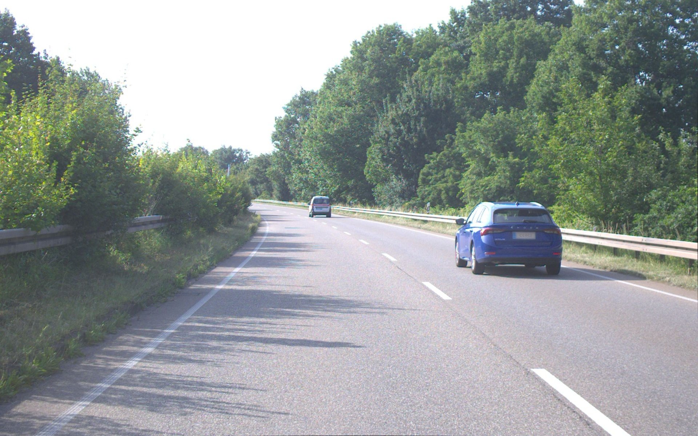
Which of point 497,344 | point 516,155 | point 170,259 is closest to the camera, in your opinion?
point 497,344

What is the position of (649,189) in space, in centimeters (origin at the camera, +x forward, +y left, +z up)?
(4294, -1045, 82)

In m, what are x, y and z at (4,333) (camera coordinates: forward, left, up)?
(11.19, 3.08, -1.07)

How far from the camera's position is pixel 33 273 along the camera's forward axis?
1532cm

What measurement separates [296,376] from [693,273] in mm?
14719

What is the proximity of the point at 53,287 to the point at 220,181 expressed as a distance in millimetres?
22777

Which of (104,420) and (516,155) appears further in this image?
(516,155)

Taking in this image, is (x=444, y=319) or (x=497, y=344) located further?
(x=444, y=319)

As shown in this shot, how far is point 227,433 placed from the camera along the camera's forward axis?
26.4 ft

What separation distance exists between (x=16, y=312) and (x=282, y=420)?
486 centimetres

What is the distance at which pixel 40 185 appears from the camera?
16.1 m

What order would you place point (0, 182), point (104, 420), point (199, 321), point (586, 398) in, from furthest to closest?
point (199, 321), point (0, 182), point (586, 398), point (104, 420)

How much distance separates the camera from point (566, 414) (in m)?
8.88

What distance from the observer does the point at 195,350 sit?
40.3ft

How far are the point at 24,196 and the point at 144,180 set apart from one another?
168 inches

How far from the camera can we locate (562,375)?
10795 millimetres

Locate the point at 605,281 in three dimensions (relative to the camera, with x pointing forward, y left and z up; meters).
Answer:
(23.08, -4.80, -1.24)

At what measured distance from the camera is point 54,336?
38.8ft

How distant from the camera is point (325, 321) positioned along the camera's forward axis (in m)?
15.3

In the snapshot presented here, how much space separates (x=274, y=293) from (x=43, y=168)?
467cm

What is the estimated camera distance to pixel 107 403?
30.2 feet

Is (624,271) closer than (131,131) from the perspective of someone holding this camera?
No

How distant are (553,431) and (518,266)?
15.3 metres
